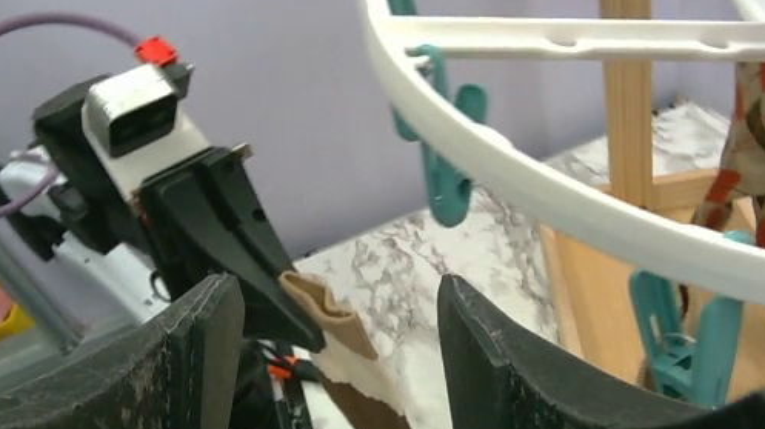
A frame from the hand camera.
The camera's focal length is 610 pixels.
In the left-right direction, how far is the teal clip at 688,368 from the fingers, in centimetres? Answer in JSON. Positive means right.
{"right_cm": 10.3}
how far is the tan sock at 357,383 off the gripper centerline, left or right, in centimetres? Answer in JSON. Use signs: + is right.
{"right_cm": 0.5}
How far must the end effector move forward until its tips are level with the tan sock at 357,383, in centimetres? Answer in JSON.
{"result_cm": 5.1}
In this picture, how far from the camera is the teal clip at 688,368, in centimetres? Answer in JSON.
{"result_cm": 17.6}
